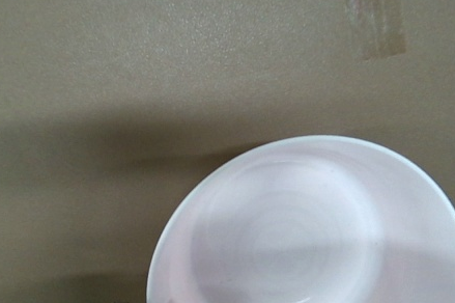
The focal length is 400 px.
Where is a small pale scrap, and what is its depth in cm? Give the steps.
Position in the image: (373, 7)
Opposite edges: (350, 25), (401, 18)
Size in the image = sqrt((401 - 350)**2 + (25 - 18)**2) = 51 px
Actual size ~ 2.2 cm
Distance from the camera = focal length * actual size / size in the image = 400 * 2.2 / 51 = 17.3 cm
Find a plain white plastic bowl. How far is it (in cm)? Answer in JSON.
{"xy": [326, 249], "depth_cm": 18.7}
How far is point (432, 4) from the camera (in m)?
0.167
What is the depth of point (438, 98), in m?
0.176
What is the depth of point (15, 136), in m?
0.174
